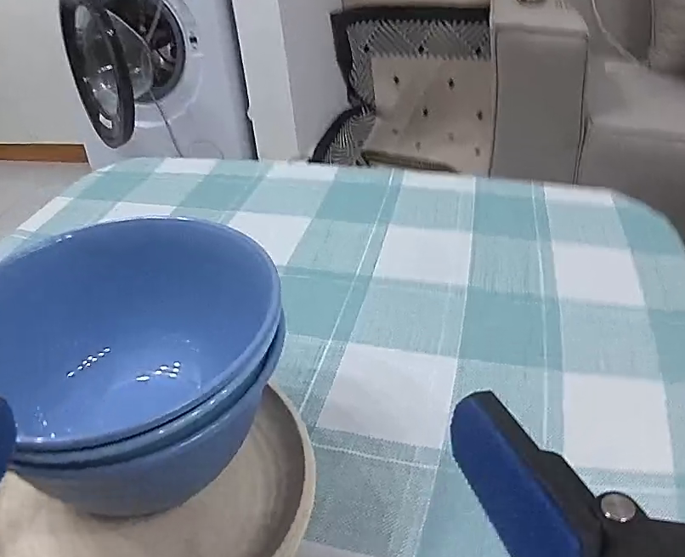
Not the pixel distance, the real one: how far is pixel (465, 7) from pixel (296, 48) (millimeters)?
I'd say 617 millimeters.
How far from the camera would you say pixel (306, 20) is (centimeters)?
134.4 centimeters.
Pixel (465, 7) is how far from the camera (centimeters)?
Somewhere near 148.6 centimeters.
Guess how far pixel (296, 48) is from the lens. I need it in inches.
Depth: 51.0 inches.
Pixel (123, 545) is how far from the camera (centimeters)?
About 22.0 centimeters.
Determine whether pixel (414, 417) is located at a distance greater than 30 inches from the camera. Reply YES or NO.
NO.
